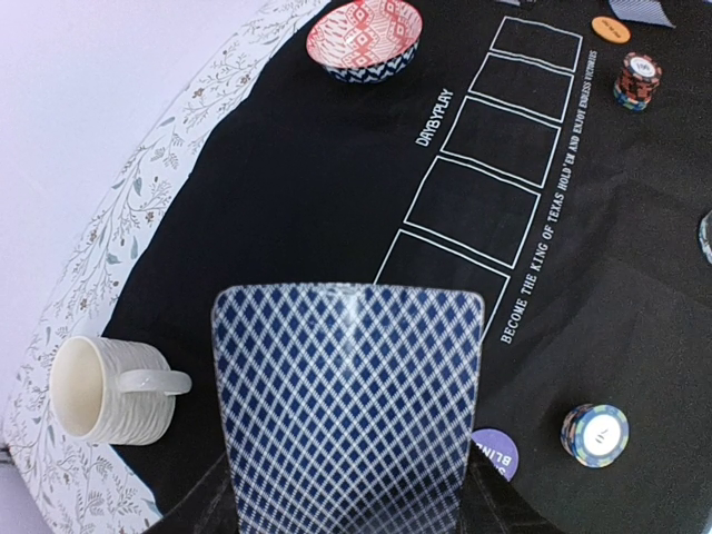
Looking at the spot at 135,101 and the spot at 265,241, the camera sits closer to the spot at 265,241.
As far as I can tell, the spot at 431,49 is 37 cm from the camera.
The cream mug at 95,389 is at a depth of 30 cm.
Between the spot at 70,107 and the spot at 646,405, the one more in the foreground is the spot at 646,405.
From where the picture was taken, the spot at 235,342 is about 7 cm away.
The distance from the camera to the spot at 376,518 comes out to 7 cm.
